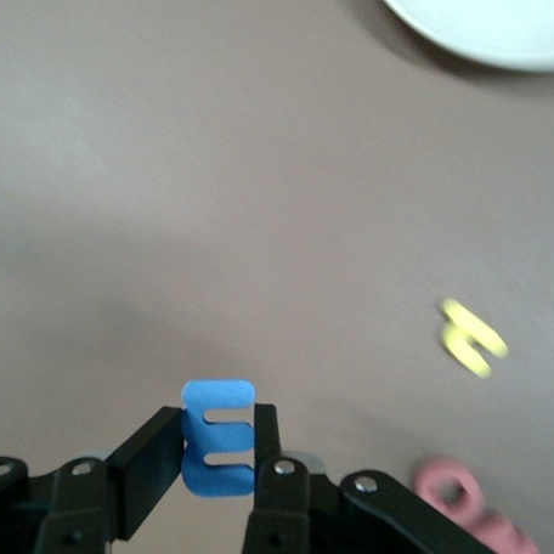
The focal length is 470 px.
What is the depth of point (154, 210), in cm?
28.6
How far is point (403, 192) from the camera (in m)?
0.267
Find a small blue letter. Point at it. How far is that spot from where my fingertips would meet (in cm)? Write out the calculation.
Where the fingertips would meet: at (213, 445), depth ≈ 16.4 cm
Small blue letter: at (218, 437), depth ≈ 15.3 cm
Forward = object depth - fingertip depth = 15.3 - 16.4 = -1.1 cm
Right of the fingertips ≈ 0.2 cm
Down from the fingertips ≈ -0.7 cm
Straight-line distance = sqrt(forward^2 + right^2 + down^2) = sqrt((-1.1)^2 + 0.2^2 + (-0.7)^2) = 1.3 cm
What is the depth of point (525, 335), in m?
0.257
